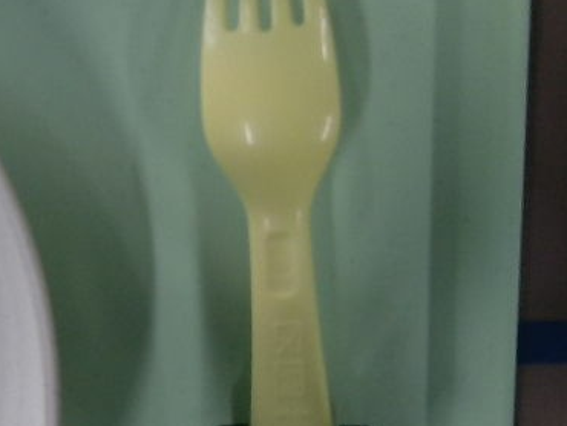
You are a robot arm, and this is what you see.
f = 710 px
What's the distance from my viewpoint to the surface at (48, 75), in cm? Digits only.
14.2
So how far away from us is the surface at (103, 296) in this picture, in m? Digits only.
0.150
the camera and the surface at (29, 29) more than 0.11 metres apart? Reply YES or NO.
YES
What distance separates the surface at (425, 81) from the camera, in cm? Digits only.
14.7
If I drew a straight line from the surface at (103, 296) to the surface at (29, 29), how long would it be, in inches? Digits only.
2.2
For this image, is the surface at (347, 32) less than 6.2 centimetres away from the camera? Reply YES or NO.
NO
